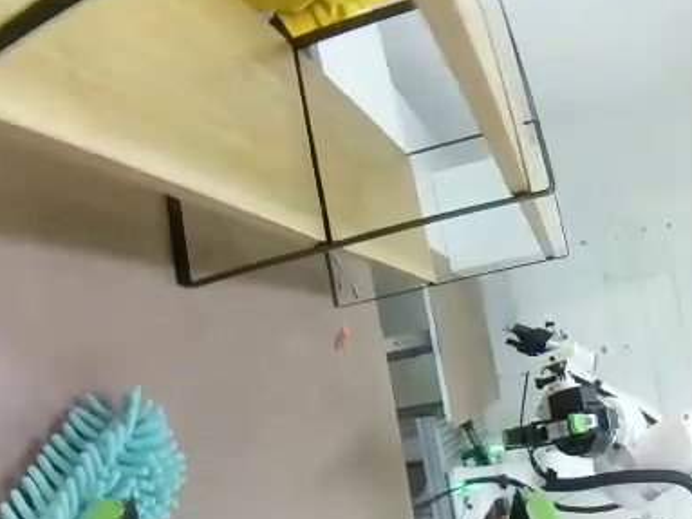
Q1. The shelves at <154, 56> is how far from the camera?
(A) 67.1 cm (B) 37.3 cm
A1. (B) 37.3 cm

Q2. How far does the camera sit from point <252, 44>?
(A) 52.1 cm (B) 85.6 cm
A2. (A) 52.1 cm

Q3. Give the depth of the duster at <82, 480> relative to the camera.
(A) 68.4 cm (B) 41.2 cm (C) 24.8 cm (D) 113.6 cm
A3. (B) 41.2 cm

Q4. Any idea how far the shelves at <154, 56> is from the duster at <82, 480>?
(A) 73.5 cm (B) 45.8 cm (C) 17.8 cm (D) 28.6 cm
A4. (D) 28.6 cm

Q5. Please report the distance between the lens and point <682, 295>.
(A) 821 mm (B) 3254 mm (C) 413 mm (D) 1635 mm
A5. (B) 3254 mm

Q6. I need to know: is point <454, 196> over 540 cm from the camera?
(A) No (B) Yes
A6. (A) No

